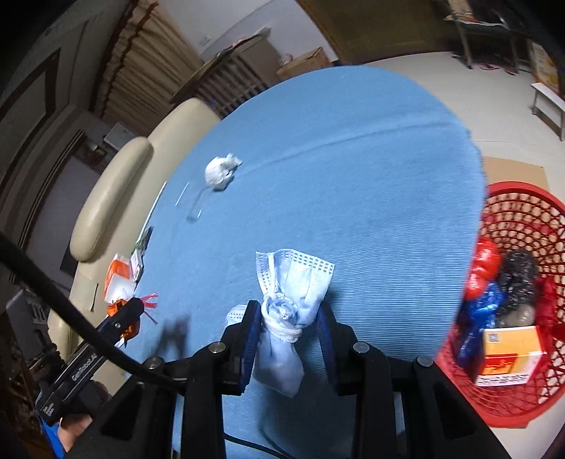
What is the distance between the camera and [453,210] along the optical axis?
126mm

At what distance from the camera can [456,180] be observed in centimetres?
13.1

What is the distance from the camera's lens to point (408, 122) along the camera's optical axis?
7.26 inches

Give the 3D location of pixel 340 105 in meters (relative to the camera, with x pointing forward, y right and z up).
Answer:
(0.276, 0.085, 0.224)

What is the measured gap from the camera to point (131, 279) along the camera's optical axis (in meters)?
0.441

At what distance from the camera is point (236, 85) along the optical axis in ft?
5.377

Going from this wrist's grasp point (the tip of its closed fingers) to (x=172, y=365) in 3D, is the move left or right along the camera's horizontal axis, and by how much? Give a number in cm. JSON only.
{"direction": "left", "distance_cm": 4.5}

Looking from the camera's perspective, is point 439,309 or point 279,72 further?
point 279,72

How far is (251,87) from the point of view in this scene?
1651mm

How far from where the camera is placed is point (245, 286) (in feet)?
0.719

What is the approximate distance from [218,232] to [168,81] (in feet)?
11.149

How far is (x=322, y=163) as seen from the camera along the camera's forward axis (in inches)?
9.18

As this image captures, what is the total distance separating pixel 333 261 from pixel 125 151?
0.859 m

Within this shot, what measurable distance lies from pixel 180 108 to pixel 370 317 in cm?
109.7

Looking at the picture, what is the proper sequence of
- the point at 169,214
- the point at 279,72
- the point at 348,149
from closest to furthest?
the point at 348,149 < the point at 169,214 < the point at 279,72

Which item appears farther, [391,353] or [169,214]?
[169,214]

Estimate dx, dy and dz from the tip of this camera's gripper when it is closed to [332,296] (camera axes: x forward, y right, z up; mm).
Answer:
(29, 34, 1)

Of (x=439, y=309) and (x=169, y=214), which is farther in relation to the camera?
(x=169, y=214)

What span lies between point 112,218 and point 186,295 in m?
0.594

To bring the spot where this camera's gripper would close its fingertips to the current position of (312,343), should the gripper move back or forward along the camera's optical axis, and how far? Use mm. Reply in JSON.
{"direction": "forward", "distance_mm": 21}

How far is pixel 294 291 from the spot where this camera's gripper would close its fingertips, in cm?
1.9

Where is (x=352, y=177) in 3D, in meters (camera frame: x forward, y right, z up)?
(0.198, 0.065, 0.070)

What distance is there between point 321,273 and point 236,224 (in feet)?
0.617

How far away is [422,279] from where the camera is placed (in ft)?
0.403

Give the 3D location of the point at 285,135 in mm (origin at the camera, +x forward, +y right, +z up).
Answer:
(320, 0, 186)

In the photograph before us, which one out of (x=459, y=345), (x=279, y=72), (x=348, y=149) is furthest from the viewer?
(x=279, y=72)

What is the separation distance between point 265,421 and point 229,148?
0.497 meters
